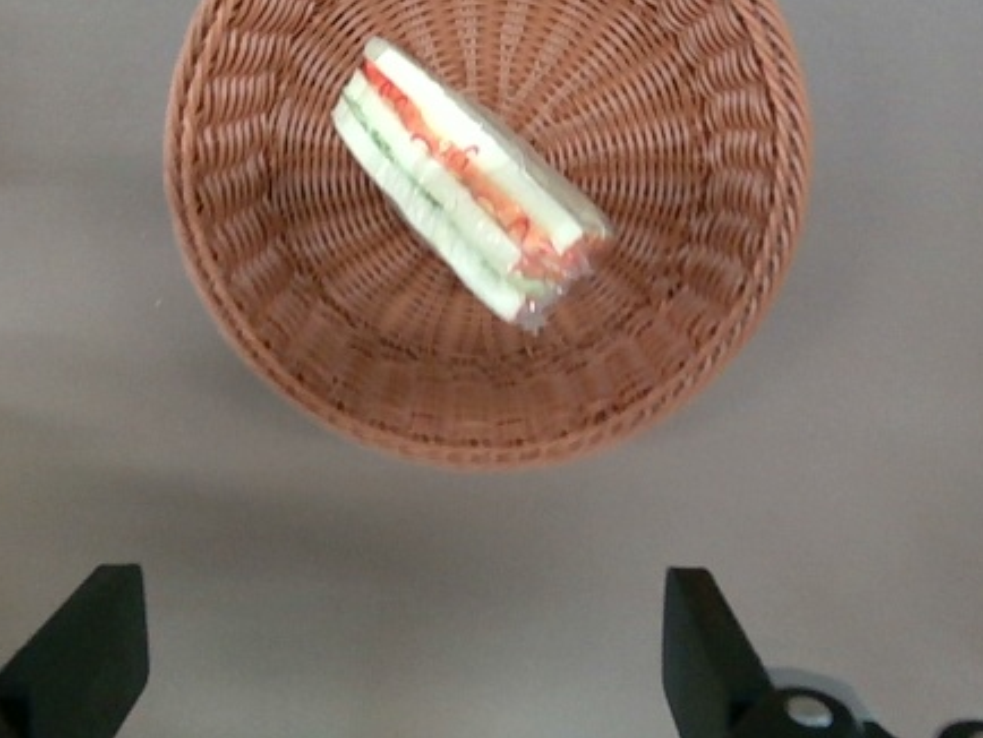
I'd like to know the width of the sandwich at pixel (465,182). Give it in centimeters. 5.5 cm
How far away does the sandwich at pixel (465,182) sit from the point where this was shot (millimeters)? 357 mm
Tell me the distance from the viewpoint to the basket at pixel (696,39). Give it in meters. 0.411 m
